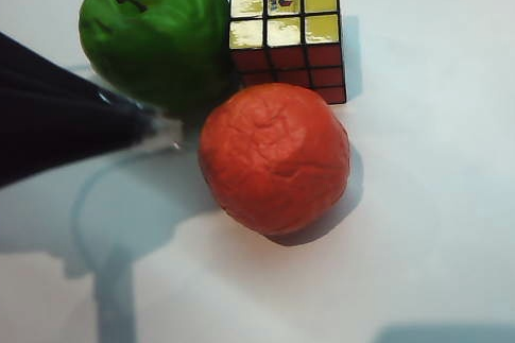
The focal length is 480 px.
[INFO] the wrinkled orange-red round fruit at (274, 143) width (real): 6.5 centimeters
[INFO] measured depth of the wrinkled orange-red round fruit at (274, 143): 20.4 centimeters
